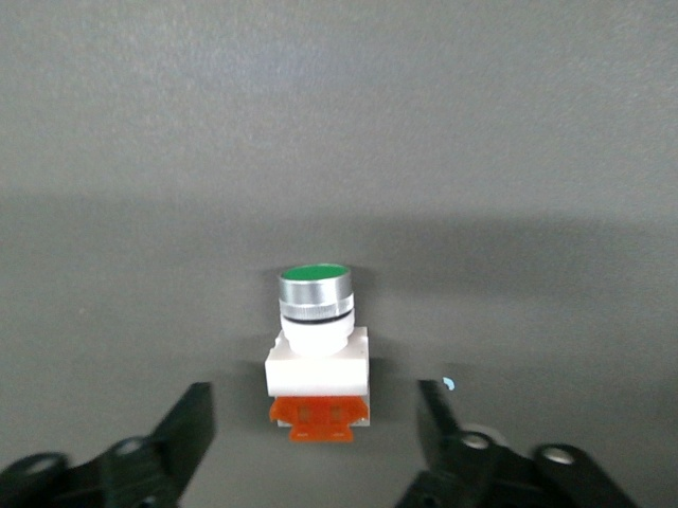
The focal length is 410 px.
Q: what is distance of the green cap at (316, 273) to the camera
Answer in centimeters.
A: approx. 15.3 cm
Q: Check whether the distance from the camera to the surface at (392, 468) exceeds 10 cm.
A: yes
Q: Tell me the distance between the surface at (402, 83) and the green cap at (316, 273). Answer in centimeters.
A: approx. 7.5 cm
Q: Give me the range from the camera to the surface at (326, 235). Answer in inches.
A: approx. 6.4 in
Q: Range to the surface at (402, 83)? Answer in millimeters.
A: approx. 146 mm
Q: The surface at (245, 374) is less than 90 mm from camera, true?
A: no
